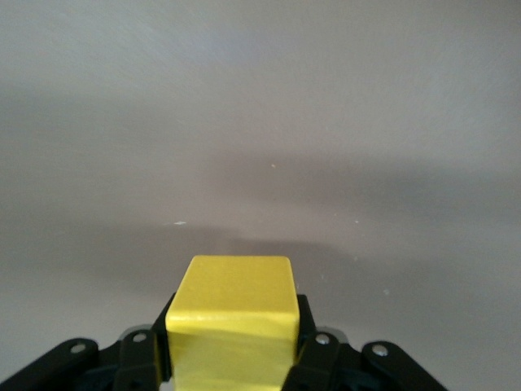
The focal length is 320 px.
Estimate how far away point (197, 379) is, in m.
0.12
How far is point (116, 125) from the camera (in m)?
0.19
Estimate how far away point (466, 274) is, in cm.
21.7
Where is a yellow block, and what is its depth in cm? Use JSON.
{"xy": [232, 315], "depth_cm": 11.9}
